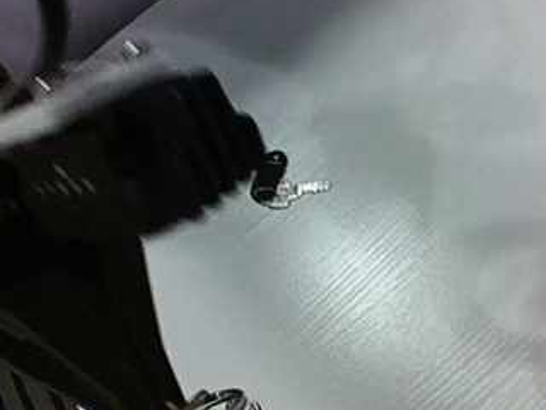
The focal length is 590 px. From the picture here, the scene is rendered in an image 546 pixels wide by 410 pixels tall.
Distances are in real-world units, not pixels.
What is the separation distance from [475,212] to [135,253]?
0.29 metres

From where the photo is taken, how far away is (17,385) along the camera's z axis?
476 millimetres

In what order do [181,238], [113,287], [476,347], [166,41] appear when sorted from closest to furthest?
[113,287] → [476,347] → [181,238] → [166,41]

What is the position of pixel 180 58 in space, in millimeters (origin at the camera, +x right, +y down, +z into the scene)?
(-101, -153, 605)

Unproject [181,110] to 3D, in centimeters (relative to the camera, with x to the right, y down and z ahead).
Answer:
(-1.5, -1.6, 9.7)

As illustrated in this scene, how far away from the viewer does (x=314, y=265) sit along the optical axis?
425 mm

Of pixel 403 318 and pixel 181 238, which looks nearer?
pixel 403 318

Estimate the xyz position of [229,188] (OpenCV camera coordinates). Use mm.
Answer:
(-8, -3, 106)

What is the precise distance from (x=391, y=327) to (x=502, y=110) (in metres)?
0.19

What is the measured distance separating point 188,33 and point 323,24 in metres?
0.16

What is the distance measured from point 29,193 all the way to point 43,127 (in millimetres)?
22

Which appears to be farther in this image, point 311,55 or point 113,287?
point 311,55

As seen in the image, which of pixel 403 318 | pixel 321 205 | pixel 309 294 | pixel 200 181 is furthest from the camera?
pixel 321 205

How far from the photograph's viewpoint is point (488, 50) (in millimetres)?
465

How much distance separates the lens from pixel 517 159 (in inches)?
15.95

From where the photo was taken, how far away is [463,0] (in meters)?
0.51

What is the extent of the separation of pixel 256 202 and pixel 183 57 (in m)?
0.22

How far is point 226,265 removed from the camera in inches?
17.86

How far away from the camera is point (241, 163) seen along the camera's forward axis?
108 millimetres

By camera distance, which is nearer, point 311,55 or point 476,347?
point 476,347

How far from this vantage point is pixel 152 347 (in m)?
0.17

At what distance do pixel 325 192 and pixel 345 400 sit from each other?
16.4 centimetres

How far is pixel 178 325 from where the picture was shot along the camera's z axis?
0.44 meters
